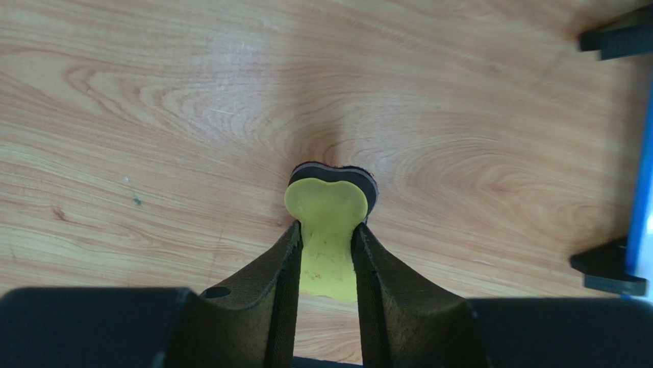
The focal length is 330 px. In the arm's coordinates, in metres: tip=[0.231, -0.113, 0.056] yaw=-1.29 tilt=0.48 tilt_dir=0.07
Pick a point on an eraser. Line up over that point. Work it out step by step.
Eraser: pixel (328, 222)
Where the gripper would land: (329, 229)
Offset right in the picture: about -0.001 m
Offset up in the picture: about 0.009 m
Picture right, in the arm's axes = (cos(yaw), sin(yaw)) = (cos(-1.29), sin(-1.29)) = (0.277, -0.961)
Picture up, in the arm's axes = (-sin(yaw), cos(yaw)) = (0.961, 0.277)
Move = offset right * picture right + offset up * picture up = -0.001 * (0.277, -0.961) + 0.009 * (0.961, 0.277) = (0.008, 0.003) m
Target = tip + move = (0.231, -0.113) + (0.008, 0.003) = (0.239, -0.110) m
Length of the move = sqrt(0.008^2 + 0.003^2) = 0.009 m
Already lined up (within 0.02 m)? 0.009 < 0.02, so yes
